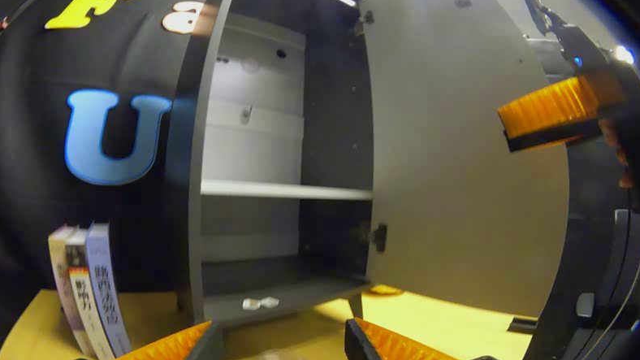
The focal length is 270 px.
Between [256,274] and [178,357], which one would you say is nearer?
[178,357]

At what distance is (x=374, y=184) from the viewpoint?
516 millimetres

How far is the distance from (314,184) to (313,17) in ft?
1.873

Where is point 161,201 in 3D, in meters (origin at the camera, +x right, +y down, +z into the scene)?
(-0.422, 0.060, 0.598)

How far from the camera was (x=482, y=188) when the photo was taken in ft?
1.125

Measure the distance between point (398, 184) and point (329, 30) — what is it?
57.1cm

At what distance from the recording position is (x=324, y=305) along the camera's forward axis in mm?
591

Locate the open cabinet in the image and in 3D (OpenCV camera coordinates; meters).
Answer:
[269,190], at (-0.068, 0.016, 0.342)

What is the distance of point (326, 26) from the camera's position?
682 millimetres

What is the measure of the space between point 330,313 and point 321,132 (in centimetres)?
52.2

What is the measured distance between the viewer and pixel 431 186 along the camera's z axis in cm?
41.5

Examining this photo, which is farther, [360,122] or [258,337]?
[360,122]

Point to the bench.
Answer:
[32, 344]

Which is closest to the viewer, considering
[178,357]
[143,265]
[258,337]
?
[178,357]

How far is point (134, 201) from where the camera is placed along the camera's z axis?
1.801 feet

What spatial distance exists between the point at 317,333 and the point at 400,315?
22.5 cm

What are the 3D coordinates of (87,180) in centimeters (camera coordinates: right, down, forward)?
(-57.9, -1.7, 46.1)

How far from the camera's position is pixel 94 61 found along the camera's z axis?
0.463 metres

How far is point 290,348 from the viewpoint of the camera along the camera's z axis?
387 mm
